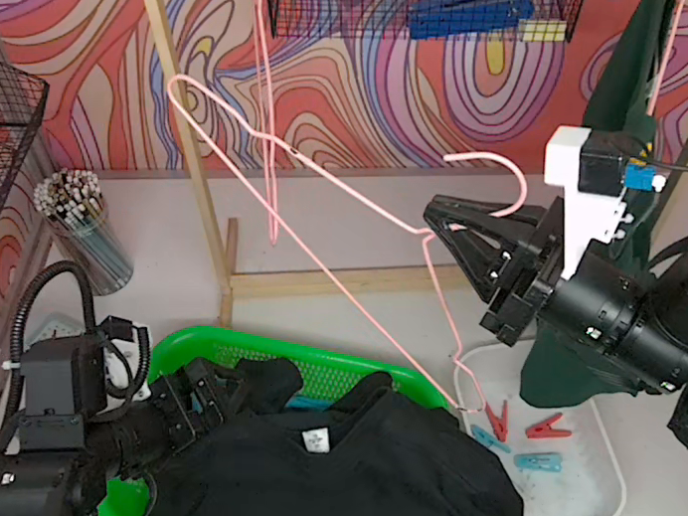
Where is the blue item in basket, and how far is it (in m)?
(452, 14), 0.836 m
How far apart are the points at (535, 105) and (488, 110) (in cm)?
7.6
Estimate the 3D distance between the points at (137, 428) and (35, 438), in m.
0.093
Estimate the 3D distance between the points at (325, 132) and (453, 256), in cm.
73.1
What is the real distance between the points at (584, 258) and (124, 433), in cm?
41.0
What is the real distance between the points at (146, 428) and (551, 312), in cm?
37.5
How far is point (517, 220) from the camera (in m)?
0.490
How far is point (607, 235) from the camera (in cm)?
46.9
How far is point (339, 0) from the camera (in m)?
1.032
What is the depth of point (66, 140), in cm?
120.7
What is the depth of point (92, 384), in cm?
59.2
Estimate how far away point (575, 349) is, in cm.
50.0
